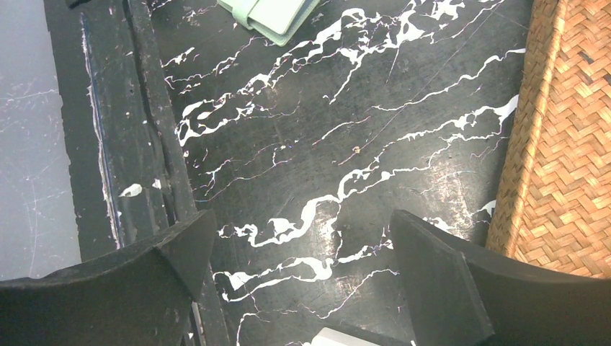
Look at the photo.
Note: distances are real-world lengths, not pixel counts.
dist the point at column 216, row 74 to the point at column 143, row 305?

Between the point at column 216, row 74 and the point at column 143, row 305, the distance is 10.9 inches.

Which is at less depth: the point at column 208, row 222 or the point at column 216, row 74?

Weighing the point at column 208, row 222 against the point at column 216, row 74 for camera distance, the nearer is the point at column 208, row 222.

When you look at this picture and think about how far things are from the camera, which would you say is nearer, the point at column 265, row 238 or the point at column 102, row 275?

Of the point at column 265, row 238 and the point at column 102, row 275, the shallower in depth is the point at column 102, row 275.

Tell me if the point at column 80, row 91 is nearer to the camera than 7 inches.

no

